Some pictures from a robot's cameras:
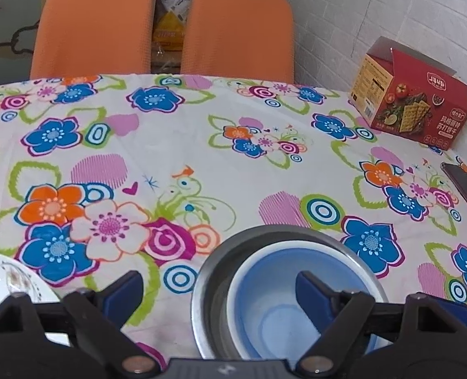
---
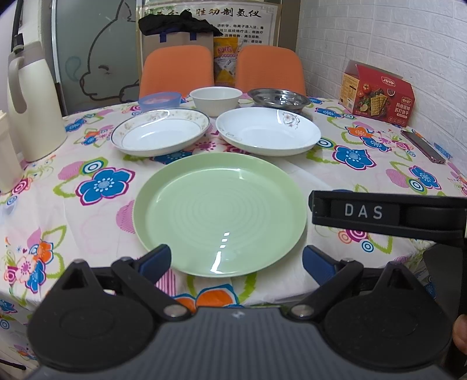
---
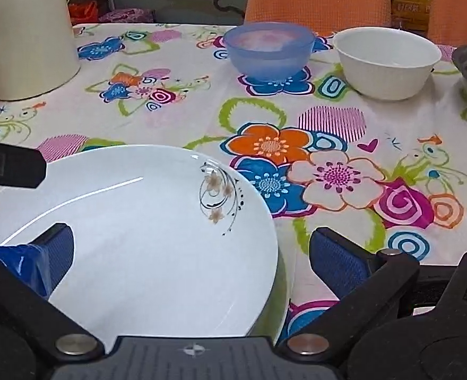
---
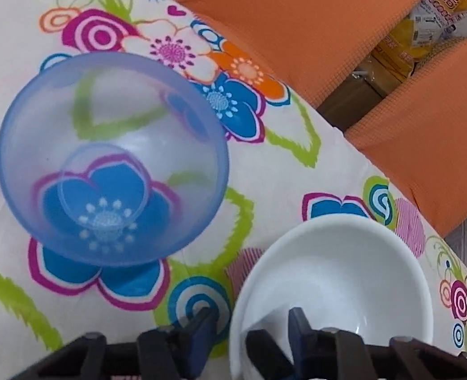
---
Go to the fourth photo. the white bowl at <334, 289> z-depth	7.0 inches
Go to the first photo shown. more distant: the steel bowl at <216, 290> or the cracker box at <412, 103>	the cracker box
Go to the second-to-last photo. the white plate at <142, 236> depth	8.5 inches
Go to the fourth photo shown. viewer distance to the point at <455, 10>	28.5 inches
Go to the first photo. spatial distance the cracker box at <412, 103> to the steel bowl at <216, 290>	19.7 inches
